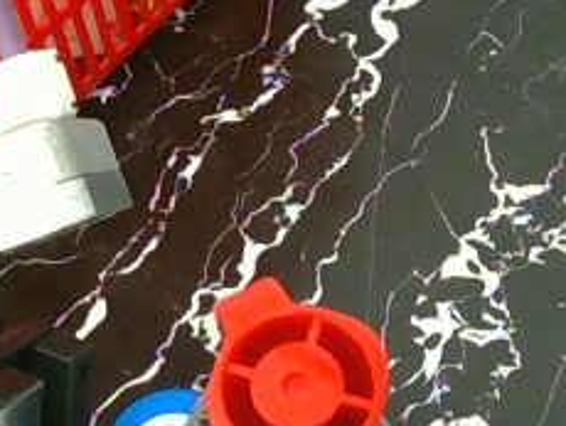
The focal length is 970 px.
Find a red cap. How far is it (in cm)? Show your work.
Location: (301, 380)
Opposite edges: (214, 370), (388, 386)
Apparent size = sqrt((388 - 214)^2 + (386 - 370)^2) = 175 px
Real size: about 1.8 cm
Distance = focal length * real size / apparent size = 970 * 1.8 / 175 = 10.0 cm
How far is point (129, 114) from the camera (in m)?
0.533
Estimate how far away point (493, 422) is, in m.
0.389
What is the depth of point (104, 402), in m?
0.423
